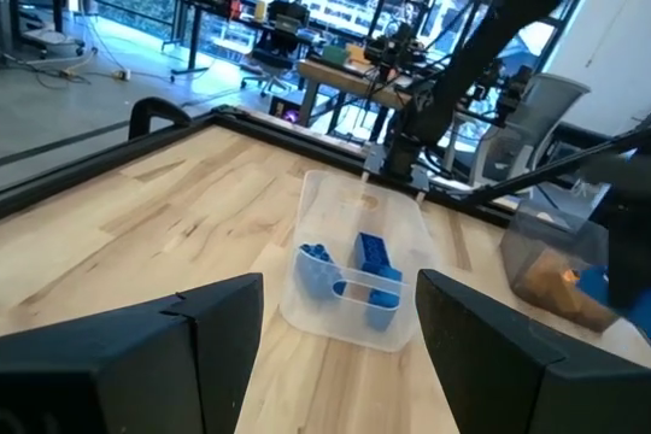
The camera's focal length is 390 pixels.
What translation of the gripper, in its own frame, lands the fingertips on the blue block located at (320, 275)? Right 0.2 centimetres / down 9.6 centimetres / forward 18.9 centimetres
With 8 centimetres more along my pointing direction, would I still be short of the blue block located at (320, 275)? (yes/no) Yes
